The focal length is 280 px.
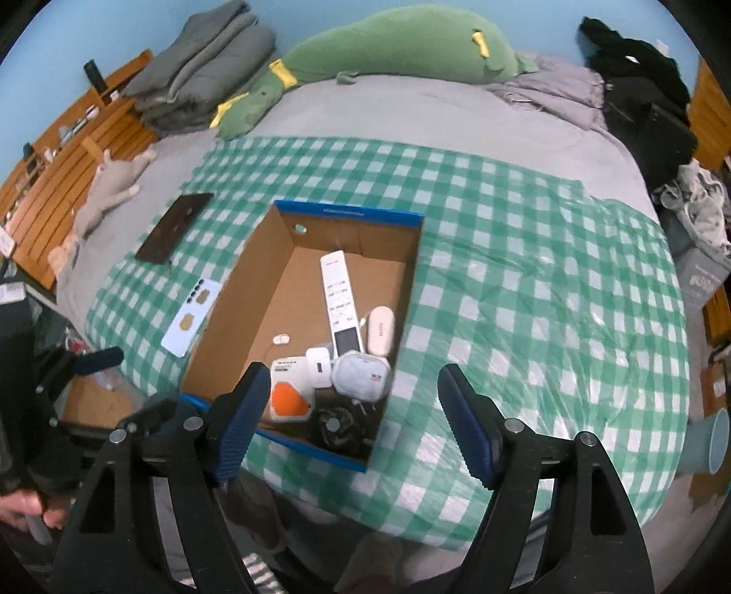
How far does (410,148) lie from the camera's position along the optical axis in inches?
22.87

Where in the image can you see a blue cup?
[713, 439]

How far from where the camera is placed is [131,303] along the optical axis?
50.2 centimetres

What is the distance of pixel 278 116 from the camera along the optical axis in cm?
78.6

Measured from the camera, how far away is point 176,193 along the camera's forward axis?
710 millimetres

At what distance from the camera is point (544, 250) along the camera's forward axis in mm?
400

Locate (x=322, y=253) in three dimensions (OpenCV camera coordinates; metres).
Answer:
(-0.054, -0.073, 0.478)

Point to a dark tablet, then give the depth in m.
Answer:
[176, 226], 0.616 m

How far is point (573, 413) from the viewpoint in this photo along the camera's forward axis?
0.276 meters

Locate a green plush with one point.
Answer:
(389,50)

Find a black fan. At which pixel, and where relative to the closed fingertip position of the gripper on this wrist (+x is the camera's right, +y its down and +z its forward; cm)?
(334, 425), offset (-2.3, 10.3, 15.2)

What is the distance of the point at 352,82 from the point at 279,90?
0.897 feet

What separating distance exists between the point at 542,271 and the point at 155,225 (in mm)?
939

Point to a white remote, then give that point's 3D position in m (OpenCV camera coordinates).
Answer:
(341, 297), at (-0.019, 0.003, 0.415)

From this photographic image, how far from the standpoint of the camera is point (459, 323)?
381 millimetres

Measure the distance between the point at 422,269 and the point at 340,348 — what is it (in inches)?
6.93

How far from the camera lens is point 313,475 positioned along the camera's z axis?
0.309 meters

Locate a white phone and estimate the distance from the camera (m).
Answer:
(192, 318), 0.455 m

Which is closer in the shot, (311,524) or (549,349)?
(549,349)

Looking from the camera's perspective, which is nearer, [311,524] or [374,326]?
[374,326]

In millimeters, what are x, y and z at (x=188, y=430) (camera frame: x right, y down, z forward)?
(-56, 45, 75)

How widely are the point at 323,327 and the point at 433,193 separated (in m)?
0.323
